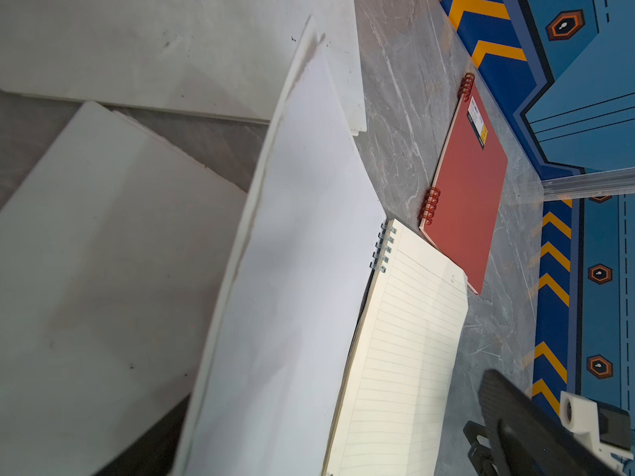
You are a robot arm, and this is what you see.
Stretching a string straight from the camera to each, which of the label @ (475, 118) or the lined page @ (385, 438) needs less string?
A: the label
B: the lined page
B
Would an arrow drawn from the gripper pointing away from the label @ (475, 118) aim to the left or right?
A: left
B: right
A
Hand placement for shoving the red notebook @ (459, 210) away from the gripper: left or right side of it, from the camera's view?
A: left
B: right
A
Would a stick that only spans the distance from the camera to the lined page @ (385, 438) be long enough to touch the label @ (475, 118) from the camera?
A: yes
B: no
B
